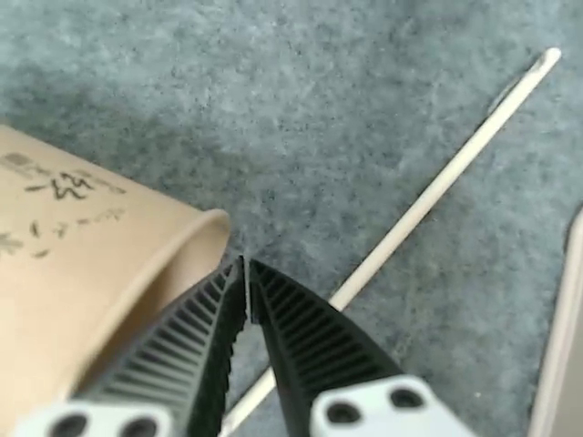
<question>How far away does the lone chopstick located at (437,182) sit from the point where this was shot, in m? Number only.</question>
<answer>0.155</answer>
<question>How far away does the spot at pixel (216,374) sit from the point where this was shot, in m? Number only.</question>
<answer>0.090</answer>
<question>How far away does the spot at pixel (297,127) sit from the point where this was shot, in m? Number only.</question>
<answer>0.149</answer>
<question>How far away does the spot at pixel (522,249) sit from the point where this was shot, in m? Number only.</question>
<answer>0.162</answer>
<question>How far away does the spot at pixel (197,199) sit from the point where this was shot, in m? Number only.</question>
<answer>0.149</answer>
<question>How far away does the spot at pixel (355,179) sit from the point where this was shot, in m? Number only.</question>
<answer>0.153</answer>
